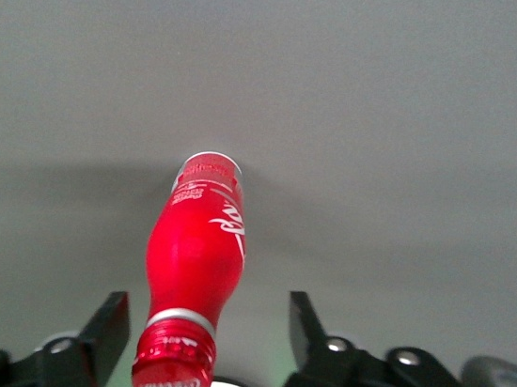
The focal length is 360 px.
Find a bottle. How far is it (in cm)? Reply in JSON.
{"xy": [196, 245], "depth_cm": 14.6}
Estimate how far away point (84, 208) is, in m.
0.293
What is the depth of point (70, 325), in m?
0.340
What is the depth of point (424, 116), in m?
0.268
